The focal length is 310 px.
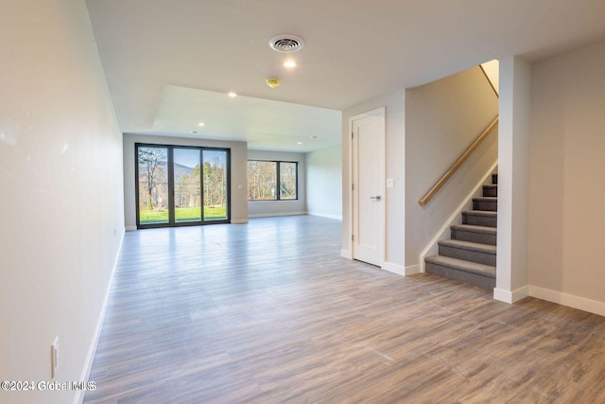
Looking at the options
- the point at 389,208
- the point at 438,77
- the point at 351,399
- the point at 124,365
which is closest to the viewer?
the point at 351,399

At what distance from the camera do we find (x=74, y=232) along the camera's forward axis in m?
1.64

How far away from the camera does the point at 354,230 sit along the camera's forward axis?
4688mm

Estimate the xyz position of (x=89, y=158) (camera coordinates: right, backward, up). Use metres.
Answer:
(-1.50, -2.20, 0.31)

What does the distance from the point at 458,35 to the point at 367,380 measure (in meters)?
2.57

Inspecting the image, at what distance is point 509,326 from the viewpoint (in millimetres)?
2461

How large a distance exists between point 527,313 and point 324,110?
4078 millimetres

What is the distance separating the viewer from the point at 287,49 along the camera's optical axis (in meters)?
2.68

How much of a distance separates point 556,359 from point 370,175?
2.84 m

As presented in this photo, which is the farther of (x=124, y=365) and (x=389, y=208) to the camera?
(x=389, y=208)

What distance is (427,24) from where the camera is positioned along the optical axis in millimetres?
2285

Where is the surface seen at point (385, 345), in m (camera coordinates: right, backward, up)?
(0.58, -2.19, -1.00)

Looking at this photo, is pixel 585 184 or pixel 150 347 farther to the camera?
pixel 585 184

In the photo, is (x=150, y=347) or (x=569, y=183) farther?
(x=569, y=183)

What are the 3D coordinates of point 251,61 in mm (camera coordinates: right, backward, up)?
(-471, -2922, 1313)

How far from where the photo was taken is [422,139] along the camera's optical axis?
3967mm

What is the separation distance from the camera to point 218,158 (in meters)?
9.23

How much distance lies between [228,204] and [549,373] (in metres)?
8.40

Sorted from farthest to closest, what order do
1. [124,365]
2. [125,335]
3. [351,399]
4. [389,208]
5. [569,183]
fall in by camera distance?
1. [389,208]
2. [569,183]
3. [125,335]
4. [124,365]
5. [351,399]

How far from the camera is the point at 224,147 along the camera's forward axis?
9.10 m

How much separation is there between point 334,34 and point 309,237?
190 inches

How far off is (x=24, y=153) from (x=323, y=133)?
24.1 feet

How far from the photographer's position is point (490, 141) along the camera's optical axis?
184 inches
